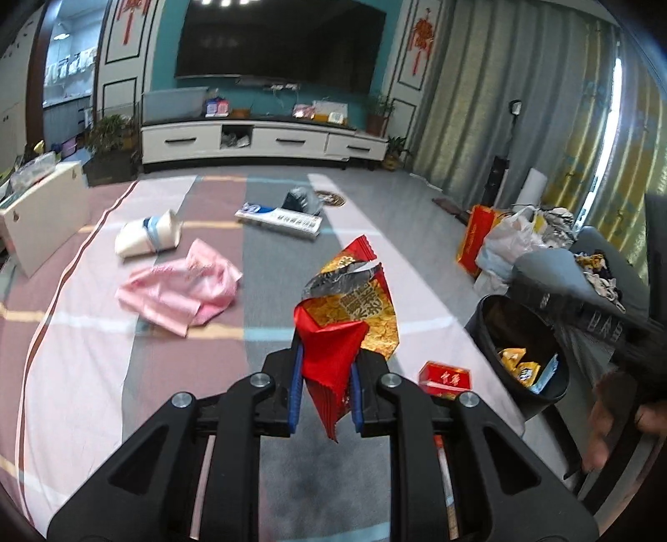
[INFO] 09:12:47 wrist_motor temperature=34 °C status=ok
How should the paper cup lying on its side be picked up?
Gently, without crushing it

The flat white box @ [279, 220] or the small red box @ [446, 377]: which one is farther away from the camera?
flat white box

From where this photo was taken, how far away is the point @ [300, 198], in m?
0.410

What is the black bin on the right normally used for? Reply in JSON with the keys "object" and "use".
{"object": "black bin", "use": "holding trash"}

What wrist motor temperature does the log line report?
The log line reports a wrist motor temperature of 34 °C.

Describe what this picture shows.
A gripper holds a crumpled red and gold wrapper above a checked cloth scattered with litter, in a living room with a TV and long curtains.

Compute the depth of the spot at pixel [369, 173] in camera coordinates. I need it in m.
2.210

